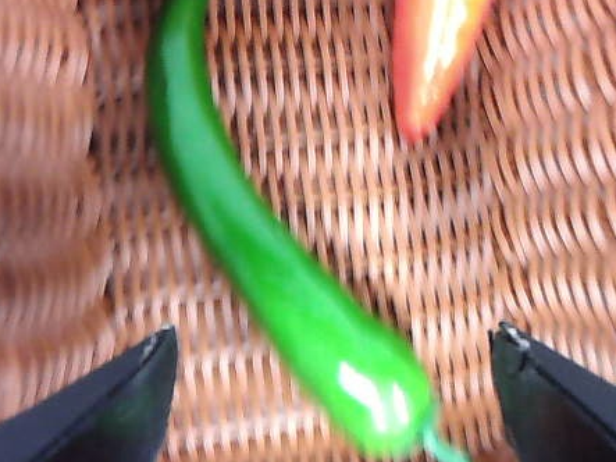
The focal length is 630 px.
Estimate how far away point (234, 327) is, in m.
0.211
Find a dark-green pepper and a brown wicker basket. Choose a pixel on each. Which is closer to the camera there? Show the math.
Dark-green pepper: at (352, 363), depth ~ 17.6 cm
Brown wicker basket: at (551, 213), depth ~ 21.0 cm
Compare the depths: 17.6 < 21.0
Closer to the camera: dark-green pepper
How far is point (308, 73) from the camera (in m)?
0.220
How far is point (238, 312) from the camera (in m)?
0.211
